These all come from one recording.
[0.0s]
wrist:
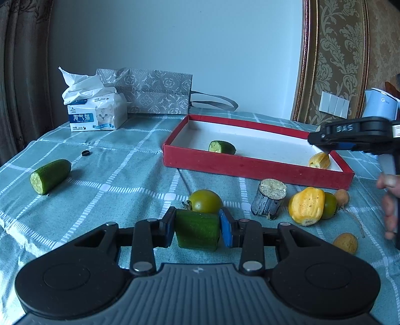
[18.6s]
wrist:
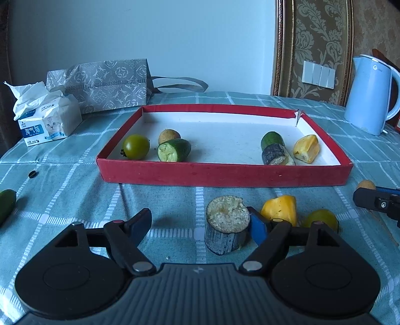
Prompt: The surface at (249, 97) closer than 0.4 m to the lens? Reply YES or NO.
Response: NO

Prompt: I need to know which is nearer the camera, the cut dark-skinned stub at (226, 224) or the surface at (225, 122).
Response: cut dark-skinned stub at (226, 224)

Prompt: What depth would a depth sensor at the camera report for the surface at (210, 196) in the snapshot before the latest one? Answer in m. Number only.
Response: 0.178

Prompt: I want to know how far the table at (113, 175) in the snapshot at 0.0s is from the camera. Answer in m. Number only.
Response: 0.246

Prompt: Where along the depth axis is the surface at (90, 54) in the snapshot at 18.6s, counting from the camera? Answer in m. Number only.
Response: 0.566

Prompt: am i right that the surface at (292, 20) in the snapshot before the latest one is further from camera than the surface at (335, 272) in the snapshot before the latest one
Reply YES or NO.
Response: YES

